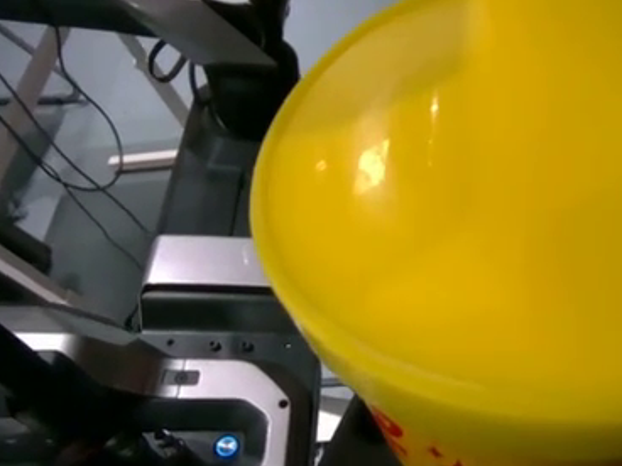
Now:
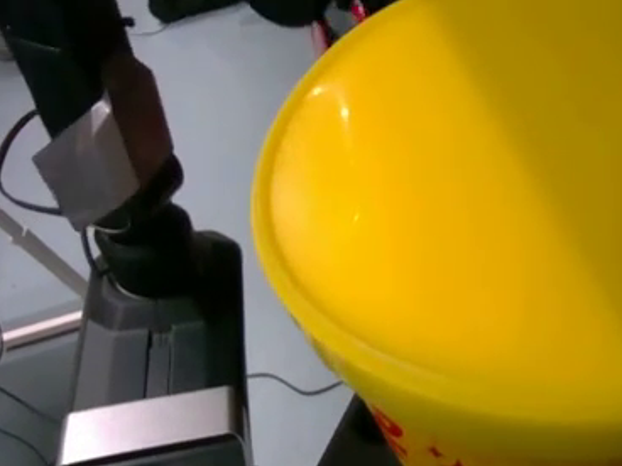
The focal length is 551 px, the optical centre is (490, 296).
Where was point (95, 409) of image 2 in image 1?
[183, 236]
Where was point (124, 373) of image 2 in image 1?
[214, 207]
